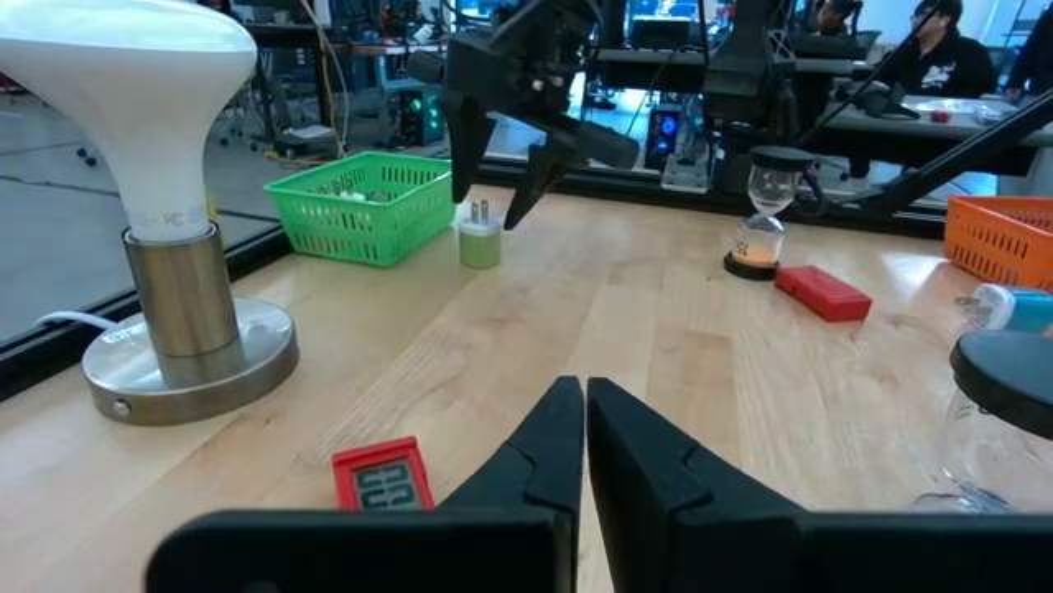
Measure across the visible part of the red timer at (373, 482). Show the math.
Actual size ≈ 3.3 cm
Edges: (338, 491), (424, 471)
Apparent size = √((424 - 338)² + (491 - 471)²) = 88 px
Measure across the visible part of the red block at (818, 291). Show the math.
Actual size ≈ 6.7 cm
Edges: (779, 270), (864, 317)
Apparent size = √((864 - 779)² + (317 - 270)²) = 97 px
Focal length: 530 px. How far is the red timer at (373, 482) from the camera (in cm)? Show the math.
Depth = focal length · actual size / apparent size = 530 · 3.3 / 88 = 19.9 cm
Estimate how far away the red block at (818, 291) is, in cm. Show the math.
Depth = focal length · actual size / apparent size = 530 · 6.7 / 97 = 36.6 cm
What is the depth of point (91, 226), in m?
2.591
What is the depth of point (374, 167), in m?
0.528
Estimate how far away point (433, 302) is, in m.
0.370
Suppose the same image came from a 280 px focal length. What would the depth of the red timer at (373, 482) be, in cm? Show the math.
Depth = focal length · actual size / apparent size = 280 · 3.3 / 88 = 10.5 cm
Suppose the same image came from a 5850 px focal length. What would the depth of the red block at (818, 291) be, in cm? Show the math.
Depth = focal length · actual size / apparent size = 5850 · 6.7 / 97 = 404.1 cm
